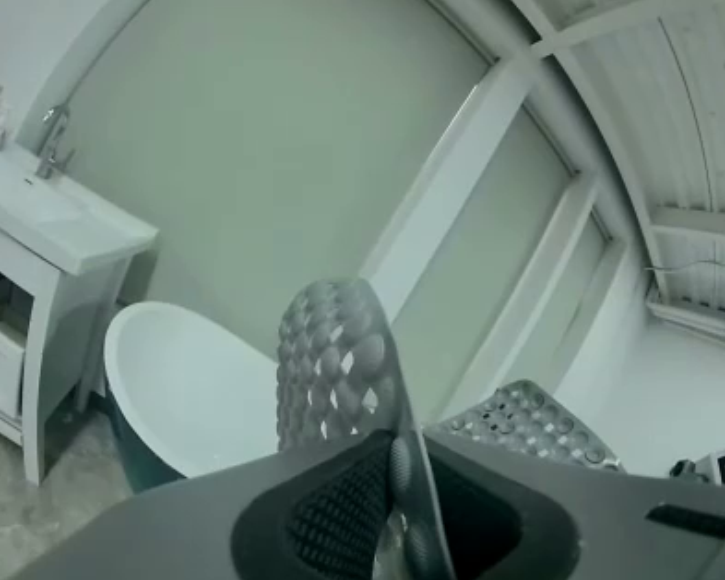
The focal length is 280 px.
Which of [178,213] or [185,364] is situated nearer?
[185,364]

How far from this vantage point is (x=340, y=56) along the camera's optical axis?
1.051 meters

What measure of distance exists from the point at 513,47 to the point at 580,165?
0.990 meters

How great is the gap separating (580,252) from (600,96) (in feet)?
4.005

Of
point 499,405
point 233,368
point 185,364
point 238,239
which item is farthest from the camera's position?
point 238,239

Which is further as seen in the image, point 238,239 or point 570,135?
point 570,135

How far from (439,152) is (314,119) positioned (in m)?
0.616

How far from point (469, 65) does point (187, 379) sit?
199.0 centimetres

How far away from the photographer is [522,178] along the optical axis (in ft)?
5.000

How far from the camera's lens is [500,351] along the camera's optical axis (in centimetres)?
160.6

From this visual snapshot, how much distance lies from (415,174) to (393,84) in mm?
461

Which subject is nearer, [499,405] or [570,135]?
[499,405]

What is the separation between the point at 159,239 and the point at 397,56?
136.6cm

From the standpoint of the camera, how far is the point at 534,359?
6.471 feet

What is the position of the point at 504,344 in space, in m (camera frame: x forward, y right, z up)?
(1.605, 0.892, -0.348)

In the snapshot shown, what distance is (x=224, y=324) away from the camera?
46.65 inches

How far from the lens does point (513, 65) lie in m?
1.175

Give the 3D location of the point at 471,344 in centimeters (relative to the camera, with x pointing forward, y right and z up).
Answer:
(168.1, 69.3, -35.2)

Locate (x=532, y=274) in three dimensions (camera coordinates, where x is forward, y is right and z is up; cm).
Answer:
(165.0, 112.3, 10.6)

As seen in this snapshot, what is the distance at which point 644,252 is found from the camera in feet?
6.563

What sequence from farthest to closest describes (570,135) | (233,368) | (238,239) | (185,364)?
1. (570,135)
2. (238,239)
3. (233,368)
4. (185,364)

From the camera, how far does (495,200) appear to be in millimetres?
1490

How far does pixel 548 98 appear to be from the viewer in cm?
128.1
